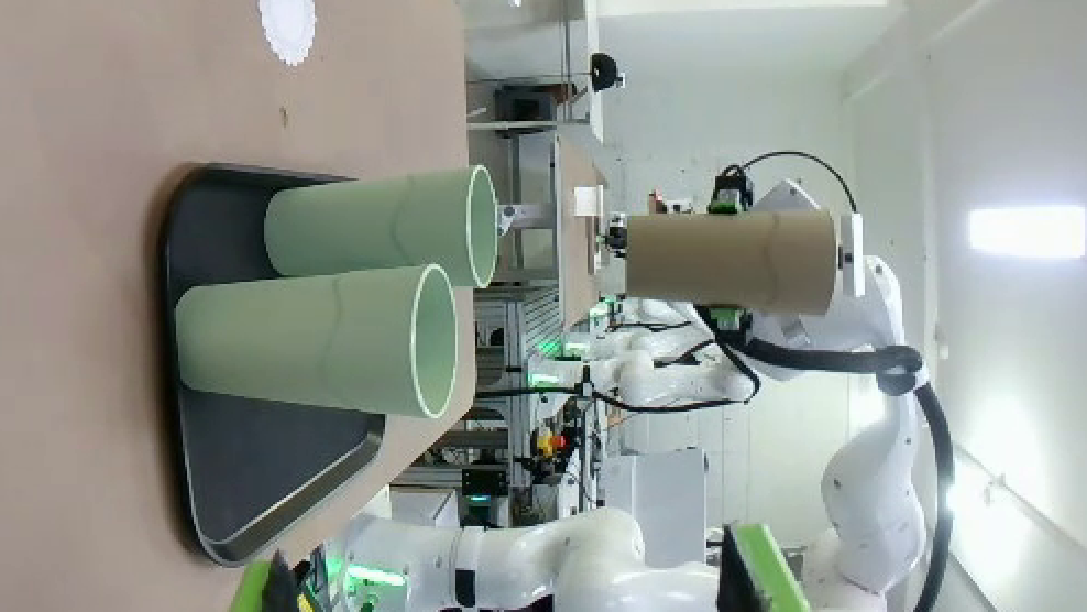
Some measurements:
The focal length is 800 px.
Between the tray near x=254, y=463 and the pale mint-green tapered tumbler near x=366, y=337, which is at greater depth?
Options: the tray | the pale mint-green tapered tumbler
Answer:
the tray
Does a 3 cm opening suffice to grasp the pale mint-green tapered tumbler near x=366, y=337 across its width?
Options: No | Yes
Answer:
No
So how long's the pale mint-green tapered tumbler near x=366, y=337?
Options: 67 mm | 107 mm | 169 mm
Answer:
169 mm
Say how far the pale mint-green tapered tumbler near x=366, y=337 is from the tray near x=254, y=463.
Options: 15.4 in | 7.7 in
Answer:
7.7 in
